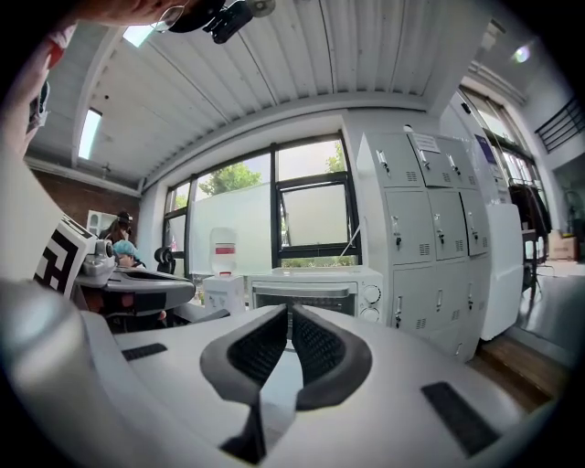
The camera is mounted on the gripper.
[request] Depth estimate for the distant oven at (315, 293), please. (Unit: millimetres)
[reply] 346 millimetres
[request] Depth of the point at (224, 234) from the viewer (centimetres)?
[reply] 119.9 centimetres
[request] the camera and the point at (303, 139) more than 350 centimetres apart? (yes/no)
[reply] no
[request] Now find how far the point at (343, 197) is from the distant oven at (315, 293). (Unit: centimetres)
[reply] 142.2 centimetres
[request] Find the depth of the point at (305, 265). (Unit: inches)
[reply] 61.5 inches
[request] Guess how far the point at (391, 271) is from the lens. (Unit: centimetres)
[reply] 65.0 centimetres
